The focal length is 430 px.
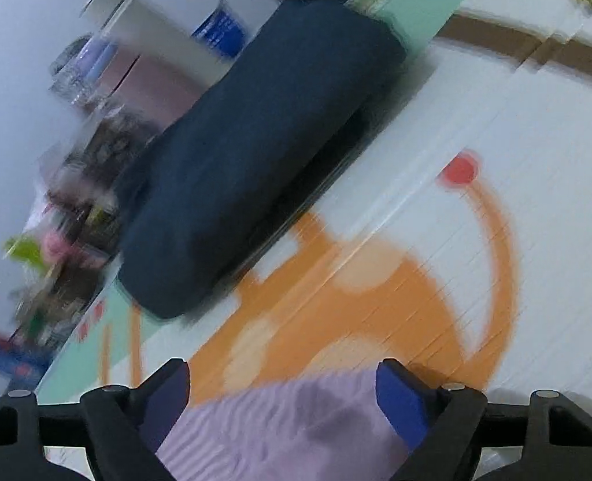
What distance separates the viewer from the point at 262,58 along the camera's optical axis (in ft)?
1.098

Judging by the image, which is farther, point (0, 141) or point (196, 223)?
point (0, 141)

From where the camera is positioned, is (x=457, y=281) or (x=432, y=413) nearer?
(x=432, y=413)

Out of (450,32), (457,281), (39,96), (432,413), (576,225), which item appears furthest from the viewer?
(39,96)

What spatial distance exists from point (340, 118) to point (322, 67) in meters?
0.035

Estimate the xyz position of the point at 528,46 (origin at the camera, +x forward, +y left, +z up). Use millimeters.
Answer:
(200, -130, 111)

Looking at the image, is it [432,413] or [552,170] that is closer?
[432,413]

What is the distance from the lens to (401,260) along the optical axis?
195 millimetres

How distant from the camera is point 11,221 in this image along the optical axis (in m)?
1.163

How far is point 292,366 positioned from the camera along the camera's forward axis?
0.210 metres

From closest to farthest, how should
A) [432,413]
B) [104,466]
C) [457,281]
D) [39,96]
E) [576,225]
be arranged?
[104,466] < [432,413] < [576,225] < [457,281] < [39,96]

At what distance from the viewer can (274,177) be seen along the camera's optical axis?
265 mm

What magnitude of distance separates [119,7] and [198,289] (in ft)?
1.410

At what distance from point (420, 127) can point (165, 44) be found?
0.412 m

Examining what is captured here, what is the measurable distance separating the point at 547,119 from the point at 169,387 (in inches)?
7.38

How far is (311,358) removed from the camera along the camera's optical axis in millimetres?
203

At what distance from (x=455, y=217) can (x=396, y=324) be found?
55 mm

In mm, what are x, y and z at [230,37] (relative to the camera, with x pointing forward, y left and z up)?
(628, 102, 324)

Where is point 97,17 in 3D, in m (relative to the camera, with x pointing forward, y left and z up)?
(0.484, 0.266, 0.308)

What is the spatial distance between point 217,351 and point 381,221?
13.9 centimetres

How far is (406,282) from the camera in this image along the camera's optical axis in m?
0.187

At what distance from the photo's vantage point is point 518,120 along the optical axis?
18.1 cm

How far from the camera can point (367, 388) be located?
16.5 centimetres
